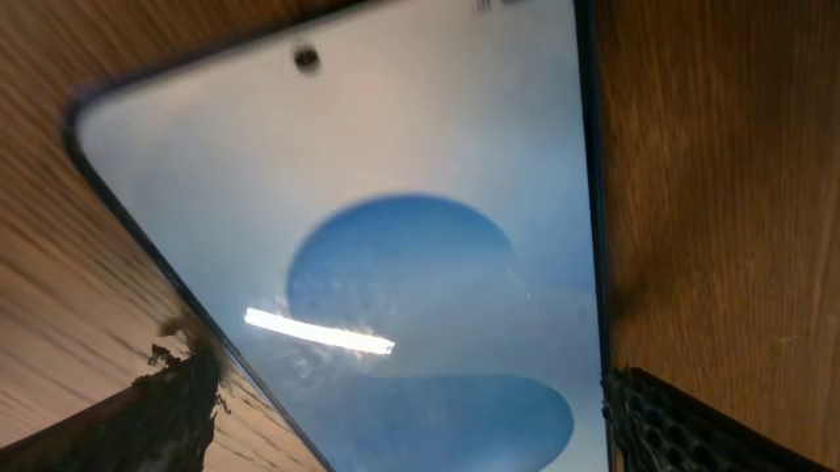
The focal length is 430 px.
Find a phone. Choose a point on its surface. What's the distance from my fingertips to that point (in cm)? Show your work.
Where the fingertips would meet: pixel (416, 387), depth ≈ 9.5 cm
Phone: pixel (343, 169), depth ≈ 7.4 cm
Ahead = object depth − fingertip depth = 7.4 − 9.5 = -2.1 cm
Right of the fingertips ≈ -1.2 cm
Down from the fingertips ≈ -4.5 cm
Distance = √(ahead² + right² + down²) = √((-2.1)² + (-1.2)² + (-4.5)²) = 5.1 cm
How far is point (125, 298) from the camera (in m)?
0.085
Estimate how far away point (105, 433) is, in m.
0.065
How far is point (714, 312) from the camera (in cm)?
10.7
